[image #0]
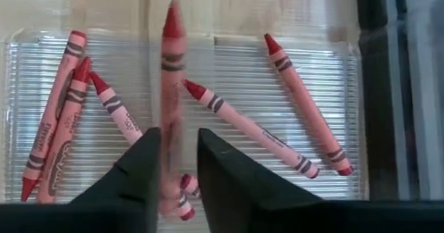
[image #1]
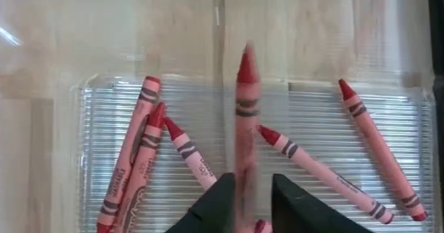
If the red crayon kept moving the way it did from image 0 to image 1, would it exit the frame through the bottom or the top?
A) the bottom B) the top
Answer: A)
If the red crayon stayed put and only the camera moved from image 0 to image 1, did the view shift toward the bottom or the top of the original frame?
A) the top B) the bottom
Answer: A)
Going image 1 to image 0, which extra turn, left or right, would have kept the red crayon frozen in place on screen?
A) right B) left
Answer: B)
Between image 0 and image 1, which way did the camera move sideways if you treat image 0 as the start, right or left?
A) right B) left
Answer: B)
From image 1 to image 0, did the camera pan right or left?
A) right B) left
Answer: A)
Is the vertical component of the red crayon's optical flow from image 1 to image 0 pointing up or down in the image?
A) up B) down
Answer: A)
